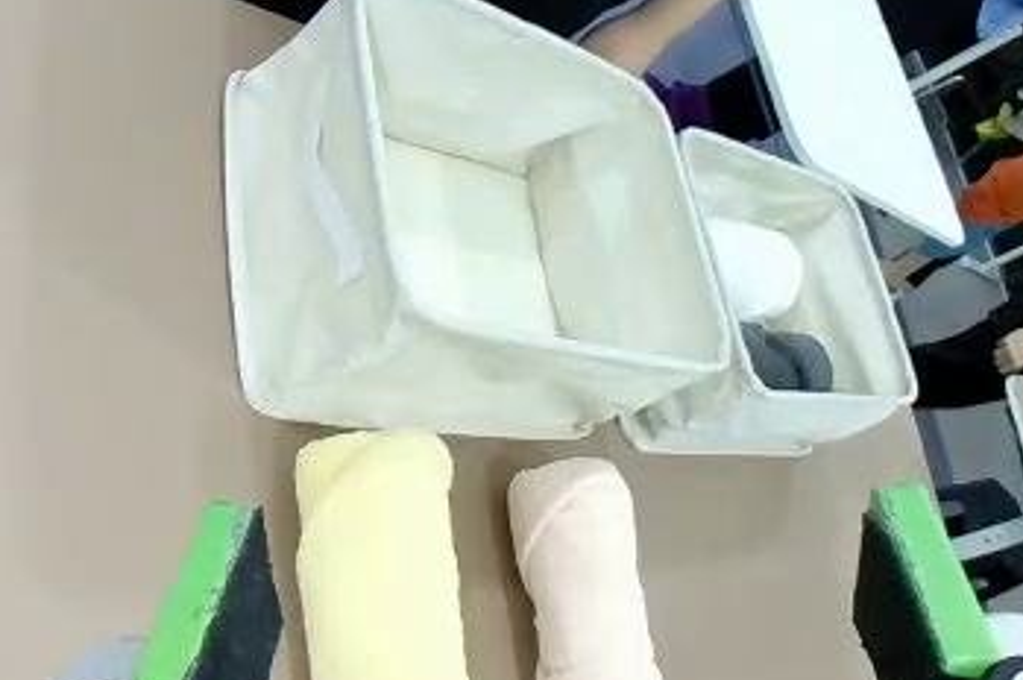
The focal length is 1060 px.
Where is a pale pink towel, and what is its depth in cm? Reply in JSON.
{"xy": [590, 631], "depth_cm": 57.4}
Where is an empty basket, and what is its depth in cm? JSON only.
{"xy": [353, 241], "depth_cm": 51.8}
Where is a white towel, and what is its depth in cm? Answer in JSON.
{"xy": [757, 274], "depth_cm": 89.2}
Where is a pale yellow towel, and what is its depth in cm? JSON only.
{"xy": [394, 631], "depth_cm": 47.4}
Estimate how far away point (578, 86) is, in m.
0.71
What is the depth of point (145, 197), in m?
0.55
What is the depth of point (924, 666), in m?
0.10
